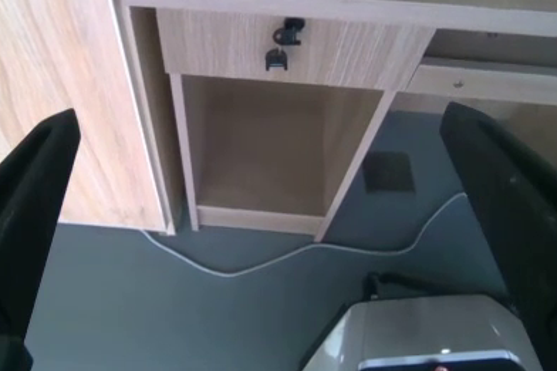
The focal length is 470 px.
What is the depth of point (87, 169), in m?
0.789
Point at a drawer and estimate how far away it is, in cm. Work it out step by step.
Location: (351, 54)
Endpoints: (161, 40), (419, 59)
Span in pixels = √((419 - 161)² + (59 - 40)²) = 259 px
Real span ≈ 28.9 cm
Depth = focal length × real span / span in pixels = 470 × 28.9 / 259 = 52.4 cm
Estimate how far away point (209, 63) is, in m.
0.553
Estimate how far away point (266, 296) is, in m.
0.989
